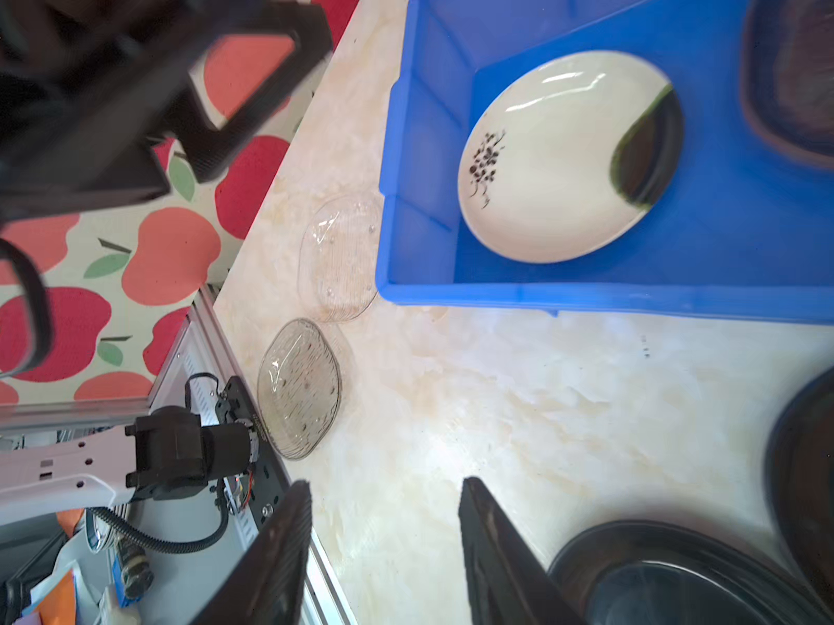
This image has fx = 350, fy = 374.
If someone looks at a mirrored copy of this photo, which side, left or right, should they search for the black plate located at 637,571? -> left
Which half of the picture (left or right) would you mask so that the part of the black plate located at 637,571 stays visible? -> left
